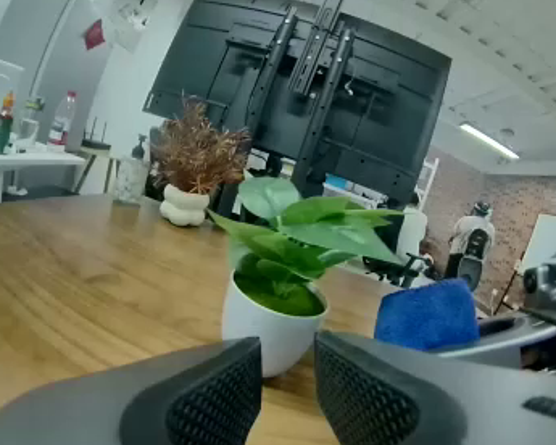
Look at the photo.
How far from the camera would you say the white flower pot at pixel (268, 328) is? 18 centimetres.
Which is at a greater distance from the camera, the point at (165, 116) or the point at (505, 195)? The point at (505, 195).
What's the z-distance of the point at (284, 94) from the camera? Its depth is about 85 centimetres.
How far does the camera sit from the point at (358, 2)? Estimated at 194 centimetres.
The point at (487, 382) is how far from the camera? It's roughly 5 centimetres from the lens.
